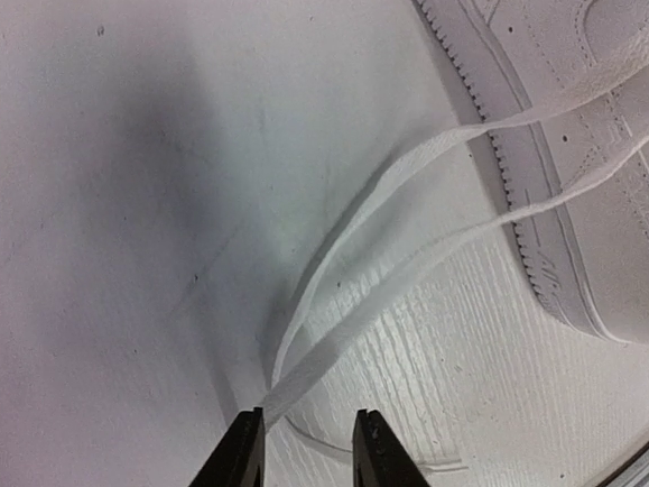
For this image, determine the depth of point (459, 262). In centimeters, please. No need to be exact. Its depth is about 15 cm.
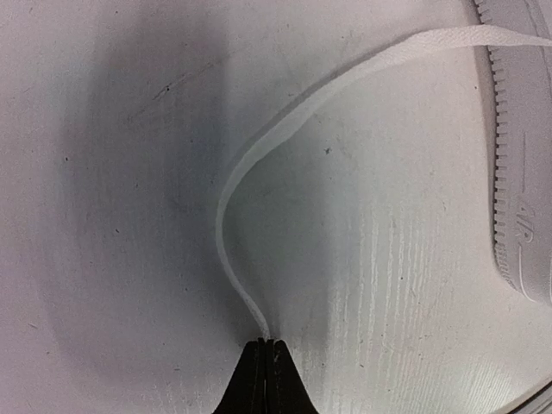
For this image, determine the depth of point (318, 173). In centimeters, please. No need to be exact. Its depth is about 9 cm.
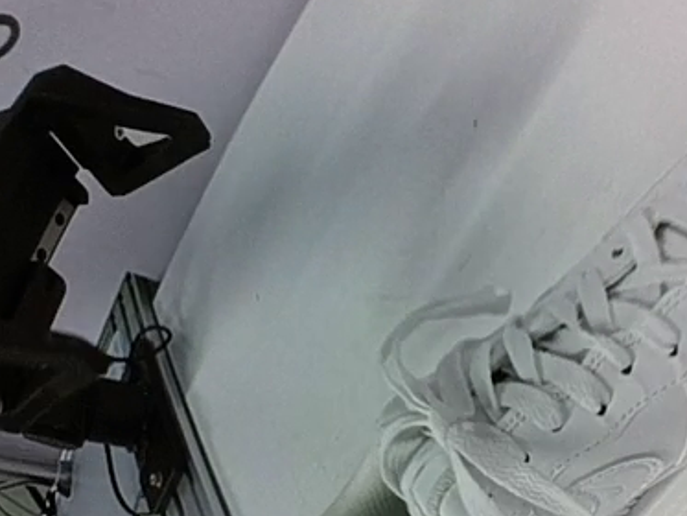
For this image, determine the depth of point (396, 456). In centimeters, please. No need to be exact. Its depth is about 19 cm.
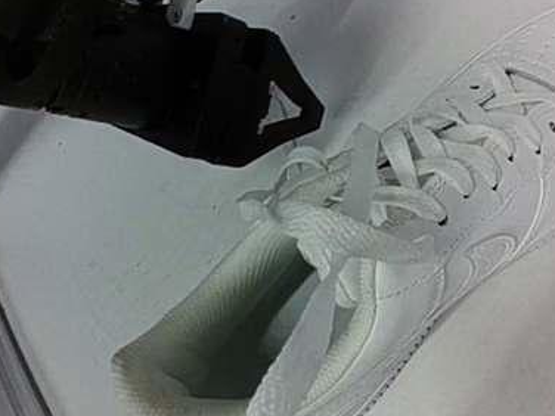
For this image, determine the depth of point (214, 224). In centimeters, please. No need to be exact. Its depth is about 32 cm.
